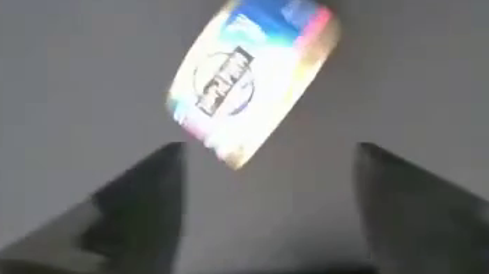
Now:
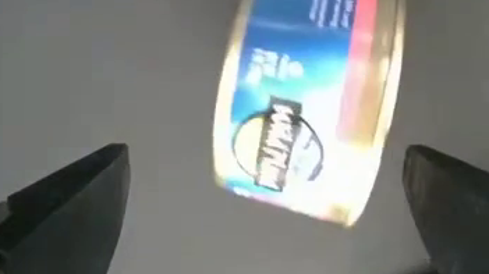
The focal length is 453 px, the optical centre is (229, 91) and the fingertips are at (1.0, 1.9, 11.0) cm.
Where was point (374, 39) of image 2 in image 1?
[310, 50]
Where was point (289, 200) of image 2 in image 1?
[210, 129]
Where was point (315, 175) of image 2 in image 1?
[238, 111]
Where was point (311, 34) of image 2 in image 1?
[277, 22]
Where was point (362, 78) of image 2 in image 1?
[294, 63]
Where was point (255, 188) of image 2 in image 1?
[193, 108]
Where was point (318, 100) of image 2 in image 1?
[266, 60]
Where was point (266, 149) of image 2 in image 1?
[217, 79]
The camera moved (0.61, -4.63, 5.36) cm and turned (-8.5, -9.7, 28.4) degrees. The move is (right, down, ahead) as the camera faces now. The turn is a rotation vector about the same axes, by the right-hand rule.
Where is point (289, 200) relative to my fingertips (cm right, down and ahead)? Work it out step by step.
In image 1: (210, 129)
Lens distortion: small
Without the rotation = (210, 129) rotated by (8.5, 9.7, -28.4) degrees = (288, 50)
Disparity in y = 50 − 200 = -150 px
Pixels from centre = 50 − 91 = -41 px
Depth = (focal length × move down − pixels from centre × move ahead) / disparity = (453 × (-4.63) − (-41) × 5.36) / (-150) = (-2097.39 − (-219.76)) / (-150) = -1877.63 / (-150) = 12.5 cm
Right of the camera = (x − centre x) × depth / focal length = (289 − 229) × 12.5 / 453 = 1.7 cm
Down from the camera = (y − centre y) × depth / focal length = (200 − 91) × 12.5 / 453 = 3.0 cm
From the fingertips = (right, down, depth) − fingertips = (1.7, 3.0, 12.5) − (1.0, 1.9, 11.0) = (0.7, 1.1, 1.5) cm
Between the fingers? maybe
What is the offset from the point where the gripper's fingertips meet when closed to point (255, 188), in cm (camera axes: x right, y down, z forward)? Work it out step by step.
In image 1: (193, 108)
Lens distortion: small
Without the rotation = (193, 108) rotated by (8.5, 9.7, -28.4) degrees = (263, 40)
Disparity in y = 40 − 188 = -148 px
Pixels from centre = 40 − 91 = -51 px
Depth = (focal length × move down − pixels from centre × move ahead) / disparity = (453 × (-4.63) − (-51) × 5.36) / (-148) = (-2097.39 − (-273.36)) / (-148) = -1824.03 / (-148) = 12.3 cm
Right of the camera = (x − centre x) × depth / focal length = (255 − 229) × 12.3 / 453 = 0.7 cm
Down from the camera = (y − centre y) × depth / focal length = (188 − 91) × 12.3 / 453 = 2.6 cm
From the fingertips = (right, down, depth) − fingertips = (0.7, 2.6, 12.3) − (1.0, 1.9, 11.0) = (-0.3, 0.7, 1.3) cm
Between the fingers? maybe
